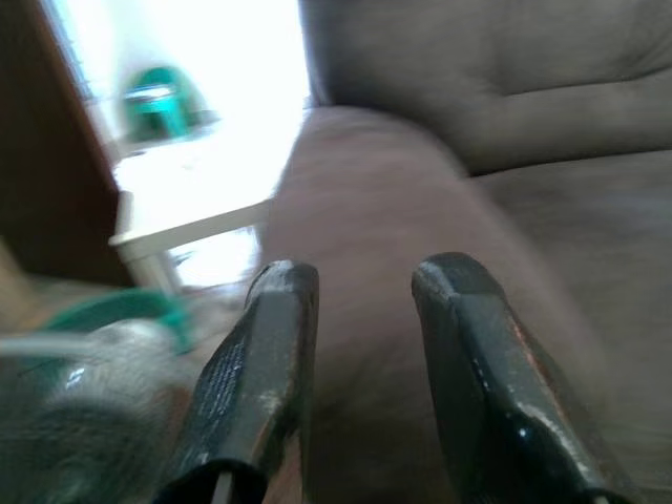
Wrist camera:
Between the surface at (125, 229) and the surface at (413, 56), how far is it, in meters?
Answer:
approx. 0.629 m
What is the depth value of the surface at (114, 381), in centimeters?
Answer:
approx. 32.5 cm
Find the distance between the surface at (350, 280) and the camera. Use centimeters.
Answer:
approx. 26.3 cm
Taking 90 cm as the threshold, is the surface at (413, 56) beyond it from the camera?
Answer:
no
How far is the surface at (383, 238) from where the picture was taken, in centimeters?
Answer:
approx. 29.8 cm
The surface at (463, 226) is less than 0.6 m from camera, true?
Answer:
yes
